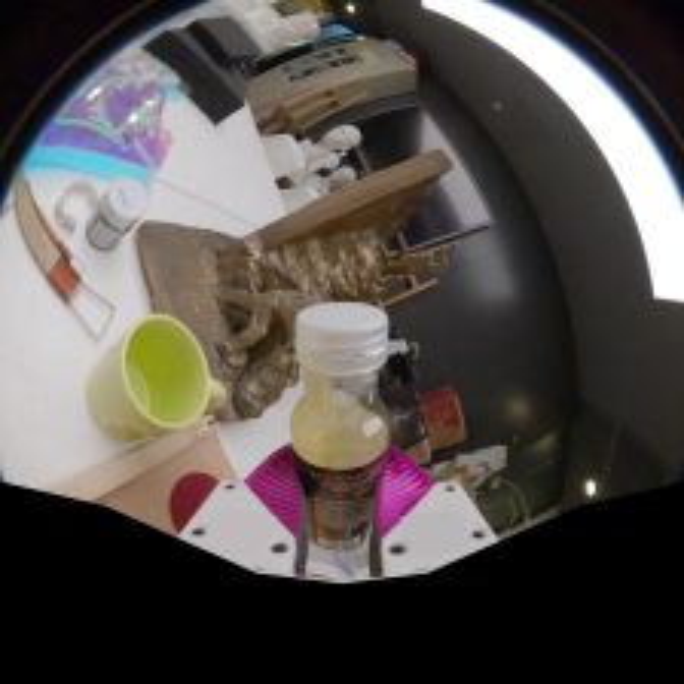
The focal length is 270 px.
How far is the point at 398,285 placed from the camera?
2201mm

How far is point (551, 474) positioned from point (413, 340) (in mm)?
2650

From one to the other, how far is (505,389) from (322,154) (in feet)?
8.994

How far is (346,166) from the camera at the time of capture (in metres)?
2.104

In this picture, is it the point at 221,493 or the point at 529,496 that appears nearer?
the point at 221,493

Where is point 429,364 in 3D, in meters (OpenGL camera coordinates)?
(0.746, -0.213, -2.250)

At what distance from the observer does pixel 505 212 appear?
192.0 centimetres

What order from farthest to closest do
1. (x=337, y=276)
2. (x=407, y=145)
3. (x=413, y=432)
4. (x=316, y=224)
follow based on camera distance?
(x=407, y=145) > (x=413, y=432) > (x=337, y=276) > (x=316, y=224)

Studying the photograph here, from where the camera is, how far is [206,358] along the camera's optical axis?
0.872 ft

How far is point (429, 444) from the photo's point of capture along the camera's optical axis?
191.4 centimetres

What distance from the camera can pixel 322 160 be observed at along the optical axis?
1995 millimetres

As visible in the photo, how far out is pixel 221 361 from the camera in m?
0.286

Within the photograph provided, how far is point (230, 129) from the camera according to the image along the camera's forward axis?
0.598 meters

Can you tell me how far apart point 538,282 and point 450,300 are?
3.174 feet

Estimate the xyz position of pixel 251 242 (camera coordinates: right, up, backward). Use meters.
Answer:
(-0.126, 0.134, -0.335)

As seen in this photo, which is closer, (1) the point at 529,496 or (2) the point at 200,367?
(2) the point at 200,367

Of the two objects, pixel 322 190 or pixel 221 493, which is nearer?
pixel 221 493

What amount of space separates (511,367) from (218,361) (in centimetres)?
253.5

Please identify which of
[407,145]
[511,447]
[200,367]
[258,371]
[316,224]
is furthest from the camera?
[511,447]

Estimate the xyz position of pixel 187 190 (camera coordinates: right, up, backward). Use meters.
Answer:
(-0.270, 0.259, -0.346)

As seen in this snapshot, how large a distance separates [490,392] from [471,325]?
670 millimetres

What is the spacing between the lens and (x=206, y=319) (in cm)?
28.7

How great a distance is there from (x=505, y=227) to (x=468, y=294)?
30.39 inches
